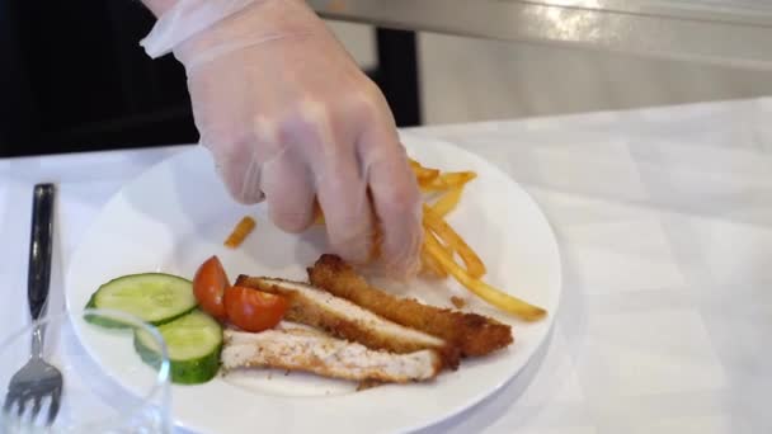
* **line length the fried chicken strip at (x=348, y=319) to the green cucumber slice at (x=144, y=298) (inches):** 4
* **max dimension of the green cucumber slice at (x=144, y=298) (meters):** 0.05
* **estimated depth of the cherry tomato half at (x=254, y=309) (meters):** 0.70
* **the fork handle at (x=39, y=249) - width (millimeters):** 12
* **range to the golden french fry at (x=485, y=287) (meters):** 0.71
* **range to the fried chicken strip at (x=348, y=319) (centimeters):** 71
